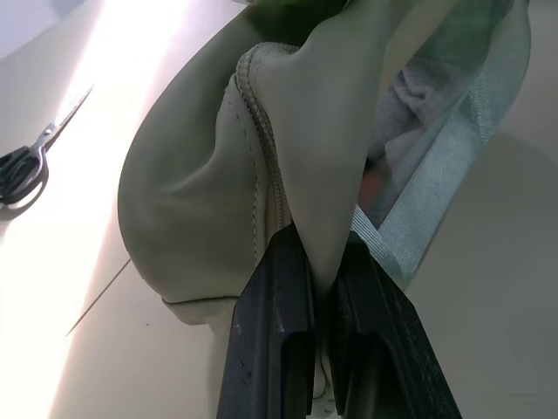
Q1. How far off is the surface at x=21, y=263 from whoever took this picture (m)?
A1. 0.266 m

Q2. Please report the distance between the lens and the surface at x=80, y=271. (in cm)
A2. 25.3 cm

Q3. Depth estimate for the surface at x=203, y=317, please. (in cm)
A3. 14.2 cm

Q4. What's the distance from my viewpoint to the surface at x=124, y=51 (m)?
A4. 0.420 m

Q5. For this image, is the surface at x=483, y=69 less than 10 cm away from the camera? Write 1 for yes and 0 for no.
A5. 0

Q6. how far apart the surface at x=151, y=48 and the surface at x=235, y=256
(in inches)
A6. 15.6 in

